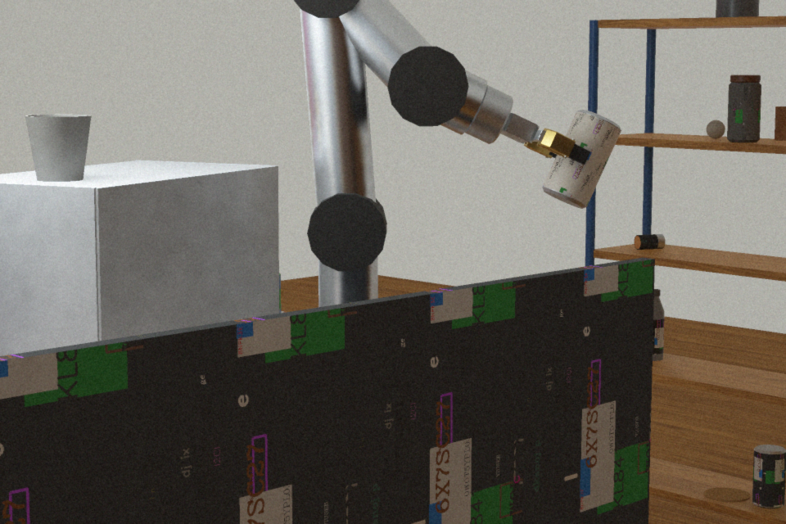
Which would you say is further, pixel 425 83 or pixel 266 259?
pixel 266 259

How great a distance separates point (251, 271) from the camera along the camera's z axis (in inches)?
84.93

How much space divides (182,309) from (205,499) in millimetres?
513

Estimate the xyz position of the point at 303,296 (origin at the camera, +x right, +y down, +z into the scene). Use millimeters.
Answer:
(-452, 175, 7719)

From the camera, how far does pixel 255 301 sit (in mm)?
2170

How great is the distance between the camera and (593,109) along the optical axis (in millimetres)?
3360

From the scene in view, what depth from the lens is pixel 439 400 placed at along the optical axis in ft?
5.793

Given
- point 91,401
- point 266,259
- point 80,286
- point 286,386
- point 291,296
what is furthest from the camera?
point 291,296

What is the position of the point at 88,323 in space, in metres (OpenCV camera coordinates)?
(-0.370, 0.075, 1.858)

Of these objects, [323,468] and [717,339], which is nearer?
[323,468]

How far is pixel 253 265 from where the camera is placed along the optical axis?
2160mm

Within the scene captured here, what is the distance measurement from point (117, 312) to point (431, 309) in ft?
1.335

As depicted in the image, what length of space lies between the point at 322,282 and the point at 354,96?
25.8cm

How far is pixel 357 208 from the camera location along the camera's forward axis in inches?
80.41

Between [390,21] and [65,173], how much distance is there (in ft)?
1.534

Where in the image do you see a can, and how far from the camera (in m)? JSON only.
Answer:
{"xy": [575, 174], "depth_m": 2.058}

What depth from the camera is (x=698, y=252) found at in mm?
3365

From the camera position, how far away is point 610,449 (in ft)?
6.600
